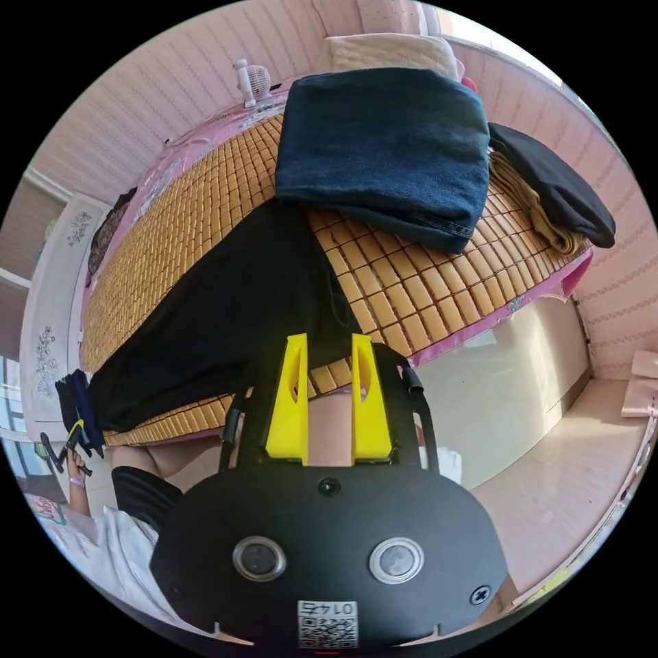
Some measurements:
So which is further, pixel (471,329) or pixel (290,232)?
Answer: Pixel (290,232)
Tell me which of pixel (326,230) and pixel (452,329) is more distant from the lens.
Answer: Pixel (326,230)
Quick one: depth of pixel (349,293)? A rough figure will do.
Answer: 23 cm
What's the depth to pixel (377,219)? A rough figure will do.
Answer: 21 cm
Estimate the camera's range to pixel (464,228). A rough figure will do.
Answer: 17 cm
